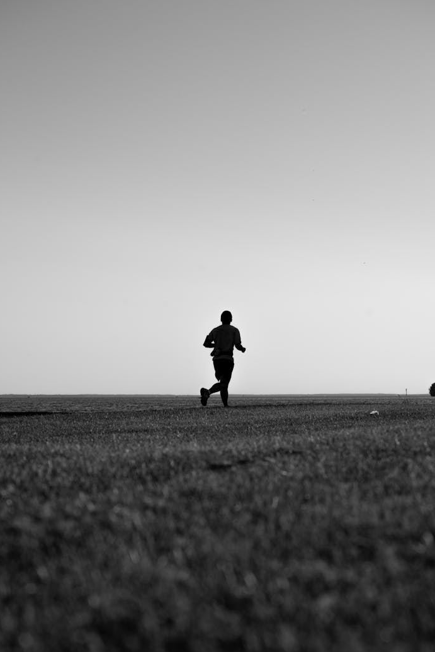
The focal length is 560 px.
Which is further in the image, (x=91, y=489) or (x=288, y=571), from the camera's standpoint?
(x=91, y=489)

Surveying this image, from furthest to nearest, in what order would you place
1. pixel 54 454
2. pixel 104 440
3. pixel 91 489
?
pixel 104 440, pixel 54 454, pixel 91 489

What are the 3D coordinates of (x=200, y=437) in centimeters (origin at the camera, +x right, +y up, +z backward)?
(-30, -200, -990)

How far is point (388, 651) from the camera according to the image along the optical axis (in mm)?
2178

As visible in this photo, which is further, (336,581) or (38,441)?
(38,441)

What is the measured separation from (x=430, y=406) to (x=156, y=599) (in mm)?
19103

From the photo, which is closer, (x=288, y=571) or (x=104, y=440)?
(x=288, y=571)

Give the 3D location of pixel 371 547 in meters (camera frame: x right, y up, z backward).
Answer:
(0.92, -1.32, -3.28)

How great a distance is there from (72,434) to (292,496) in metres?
7.88

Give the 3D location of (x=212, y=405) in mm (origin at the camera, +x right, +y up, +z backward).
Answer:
(-207, -3323, -22969)

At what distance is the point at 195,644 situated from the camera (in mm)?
2333

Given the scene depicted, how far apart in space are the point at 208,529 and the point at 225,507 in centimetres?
53

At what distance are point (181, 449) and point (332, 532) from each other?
3.76m

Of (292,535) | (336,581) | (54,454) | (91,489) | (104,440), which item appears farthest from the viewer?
(104,440)

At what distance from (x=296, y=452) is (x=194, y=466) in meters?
1.44

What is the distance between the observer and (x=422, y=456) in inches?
241

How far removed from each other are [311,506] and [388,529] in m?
0.75

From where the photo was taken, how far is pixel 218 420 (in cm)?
1382

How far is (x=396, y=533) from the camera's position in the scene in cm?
342

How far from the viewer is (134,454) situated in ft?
22.4

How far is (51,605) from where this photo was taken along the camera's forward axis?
2807 millimetres

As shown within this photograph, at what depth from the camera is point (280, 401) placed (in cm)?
2940

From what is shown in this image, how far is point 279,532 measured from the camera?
361cm
